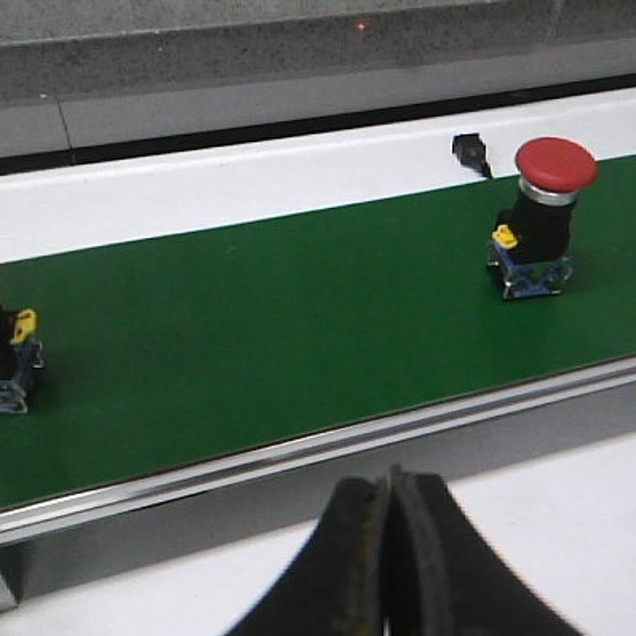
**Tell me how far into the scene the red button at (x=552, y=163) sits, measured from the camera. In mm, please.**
approx. 359 mm

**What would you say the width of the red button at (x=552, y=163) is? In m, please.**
approx. 0.037 m

